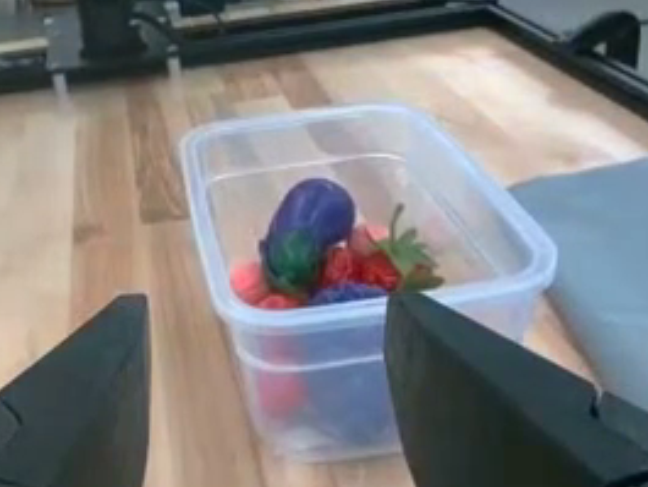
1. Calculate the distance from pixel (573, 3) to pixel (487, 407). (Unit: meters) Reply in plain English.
Taking depth into account, pixel (573, 3) and pixel (487, 407) are 3.759 meters apart.
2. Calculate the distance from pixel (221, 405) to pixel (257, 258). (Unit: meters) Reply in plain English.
Taking depth into account, pixel (221, 405) and pixel (257, 258) are 0.105 meters apart.
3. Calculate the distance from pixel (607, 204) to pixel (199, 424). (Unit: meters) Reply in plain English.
Taking depth into account, pixel (607, 204) and pixel (199, 424) are 0.254 meters apart.
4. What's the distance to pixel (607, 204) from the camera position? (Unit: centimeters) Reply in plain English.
The camera sees pixel (607, 204) at a depth of 45.6 centimeters.
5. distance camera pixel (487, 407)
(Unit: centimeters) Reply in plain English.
From where the picture was taken, pixel (487, 407) is about 8.1 centimeters away.
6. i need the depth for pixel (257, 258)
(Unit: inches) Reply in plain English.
Pixel (257, 258) sits 17.0 inches from the camera.
